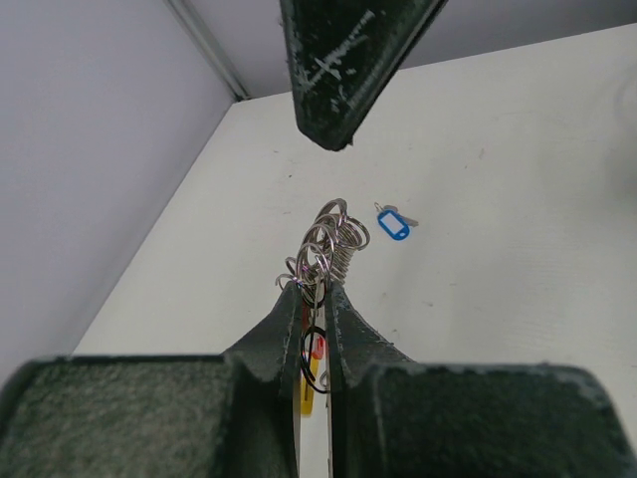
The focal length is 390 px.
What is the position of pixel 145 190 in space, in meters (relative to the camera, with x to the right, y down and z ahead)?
(-0.314, -0.094, 0.704)

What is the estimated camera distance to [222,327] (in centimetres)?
48.4

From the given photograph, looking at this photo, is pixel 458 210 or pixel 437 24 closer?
pixel 458 210

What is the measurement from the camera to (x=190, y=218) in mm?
653

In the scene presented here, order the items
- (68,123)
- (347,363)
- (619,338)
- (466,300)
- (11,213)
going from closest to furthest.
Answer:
(347,363), (619,338), (466,300), (11,213), (68,123)

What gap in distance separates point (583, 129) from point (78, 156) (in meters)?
0.691

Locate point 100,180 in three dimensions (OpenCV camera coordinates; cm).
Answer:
(-36.1, -10.2, 63.8)

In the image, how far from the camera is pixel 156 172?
0.721 meters

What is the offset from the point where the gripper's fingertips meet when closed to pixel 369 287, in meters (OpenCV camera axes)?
(0.055, 0.030, 0.272)

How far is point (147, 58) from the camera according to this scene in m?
0.698

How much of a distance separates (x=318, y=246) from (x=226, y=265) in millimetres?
414

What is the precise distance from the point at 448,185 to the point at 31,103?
0.589 m

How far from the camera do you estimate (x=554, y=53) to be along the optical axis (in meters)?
0.495

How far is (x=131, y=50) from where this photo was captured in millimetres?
673

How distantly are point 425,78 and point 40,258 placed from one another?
634 mm

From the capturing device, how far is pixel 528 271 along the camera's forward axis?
1.168 ft

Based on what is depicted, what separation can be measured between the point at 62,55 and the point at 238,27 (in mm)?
313

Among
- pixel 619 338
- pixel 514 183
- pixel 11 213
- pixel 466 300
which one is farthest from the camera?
pixel 11 213

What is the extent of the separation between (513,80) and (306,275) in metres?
0.490

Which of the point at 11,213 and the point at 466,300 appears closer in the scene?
the point at 466,300

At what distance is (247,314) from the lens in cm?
47.9

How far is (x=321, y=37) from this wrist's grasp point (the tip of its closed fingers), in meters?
0.086

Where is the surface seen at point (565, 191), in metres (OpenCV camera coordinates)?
(0.244, -0.051, 0.383)

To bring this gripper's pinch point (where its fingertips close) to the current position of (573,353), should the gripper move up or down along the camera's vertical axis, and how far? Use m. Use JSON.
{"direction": "down", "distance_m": 0.069}

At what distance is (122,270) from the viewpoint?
0.663 m

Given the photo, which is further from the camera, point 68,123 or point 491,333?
point 68,123

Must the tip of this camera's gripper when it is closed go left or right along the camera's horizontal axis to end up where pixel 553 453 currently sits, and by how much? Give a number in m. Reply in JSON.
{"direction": "right", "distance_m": 0.018}
